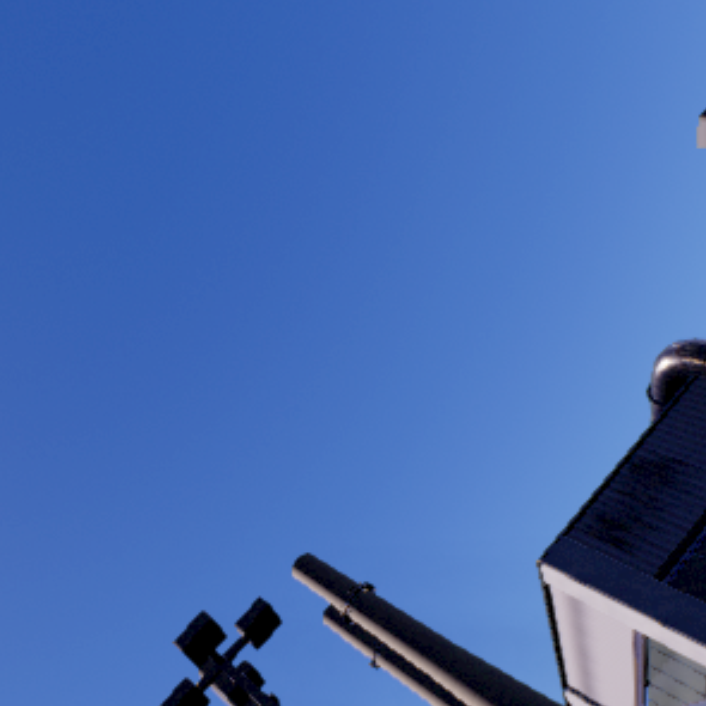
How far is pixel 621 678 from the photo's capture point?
22.6 metres

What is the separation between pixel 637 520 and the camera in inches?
823

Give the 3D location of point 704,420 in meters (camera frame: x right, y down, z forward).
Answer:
(8.92, 2.17, 22.69)

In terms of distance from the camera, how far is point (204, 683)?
11499 millimetres

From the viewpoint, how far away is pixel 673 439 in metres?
22.5

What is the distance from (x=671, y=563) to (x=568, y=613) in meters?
3.40

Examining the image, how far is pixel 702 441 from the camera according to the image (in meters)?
22.2

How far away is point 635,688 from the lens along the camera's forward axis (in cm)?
2242

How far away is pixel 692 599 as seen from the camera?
1885 centimetres

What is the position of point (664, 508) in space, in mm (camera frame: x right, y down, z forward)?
(7535, 4248, 20991)

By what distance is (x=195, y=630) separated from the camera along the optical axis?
35.9 ft

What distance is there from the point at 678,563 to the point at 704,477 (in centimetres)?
264

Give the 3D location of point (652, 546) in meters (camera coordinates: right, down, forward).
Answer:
(7.09, 5.07, 20.27)

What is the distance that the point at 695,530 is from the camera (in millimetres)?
20364

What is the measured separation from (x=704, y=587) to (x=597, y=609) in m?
2.36
